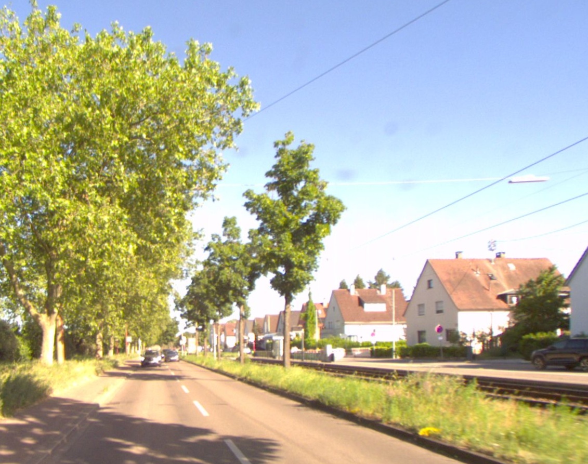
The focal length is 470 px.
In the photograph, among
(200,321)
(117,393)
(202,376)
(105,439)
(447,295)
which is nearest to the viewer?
(105,439)

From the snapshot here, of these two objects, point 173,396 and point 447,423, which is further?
point 173,396

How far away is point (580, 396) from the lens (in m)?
13.8

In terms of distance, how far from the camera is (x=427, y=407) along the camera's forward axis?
31.1 feet

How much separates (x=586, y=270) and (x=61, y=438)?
41141 mm

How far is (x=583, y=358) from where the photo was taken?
27.3 m

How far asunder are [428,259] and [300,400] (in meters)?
49.4

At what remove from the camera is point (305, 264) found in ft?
67.6

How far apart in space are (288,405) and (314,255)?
30.1ft

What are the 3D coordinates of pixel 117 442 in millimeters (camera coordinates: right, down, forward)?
(-3068, 3660, 7495)

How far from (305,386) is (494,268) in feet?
167

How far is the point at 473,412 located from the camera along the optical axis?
9.19 metres

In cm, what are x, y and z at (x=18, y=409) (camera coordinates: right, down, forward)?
(-639, 397, 941)

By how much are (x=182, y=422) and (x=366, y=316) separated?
73.6 meters

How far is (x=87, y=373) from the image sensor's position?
22016 mm

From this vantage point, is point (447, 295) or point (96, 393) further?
point (447, 295)

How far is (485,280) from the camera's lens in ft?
192

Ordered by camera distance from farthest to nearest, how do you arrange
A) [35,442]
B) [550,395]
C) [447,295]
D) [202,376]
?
[447,295], [202,376], [550,395], [35,442]

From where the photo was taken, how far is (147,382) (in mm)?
21573

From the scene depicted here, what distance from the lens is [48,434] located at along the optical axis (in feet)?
24.8

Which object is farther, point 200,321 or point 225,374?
point 200,321

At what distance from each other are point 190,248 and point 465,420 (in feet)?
105

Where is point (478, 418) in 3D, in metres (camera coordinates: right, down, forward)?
(2.98, 3.15, 8.68)
